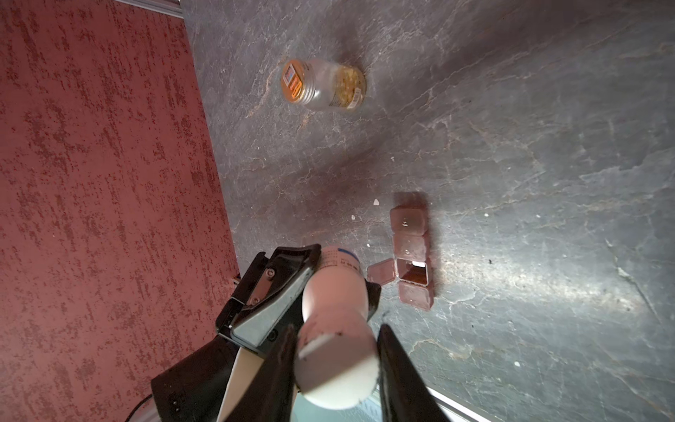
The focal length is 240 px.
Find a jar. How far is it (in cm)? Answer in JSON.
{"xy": [321, 85], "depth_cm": 24.1}
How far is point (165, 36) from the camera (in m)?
0.62
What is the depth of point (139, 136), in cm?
58.3
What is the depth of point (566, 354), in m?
0.21
